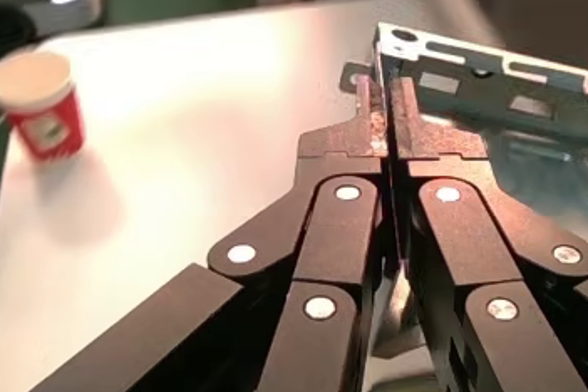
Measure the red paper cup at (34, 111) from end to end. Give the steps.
True size: about 10.4 cm
Opposite edges: (22, 53), (45, 159)
Apparent size = sqrt((45 - 22)^2 + (159 - 53)^2) = 108 px
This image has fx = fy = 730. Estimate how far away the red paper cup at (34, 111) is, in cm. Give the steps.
Depth = focal length * true size / apparent size = 730 * 10.4 / 108 = 70.3 cm
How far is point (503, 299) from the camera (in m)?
0.090
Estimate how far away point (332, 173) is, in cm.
12.4
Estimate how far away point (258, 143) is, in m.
0.726
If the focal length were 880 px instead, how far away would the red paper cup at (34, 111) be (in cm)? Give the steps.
Depth = focal length * true size / apparent size = 880 * 10.4 / 108 = 84.7 cm
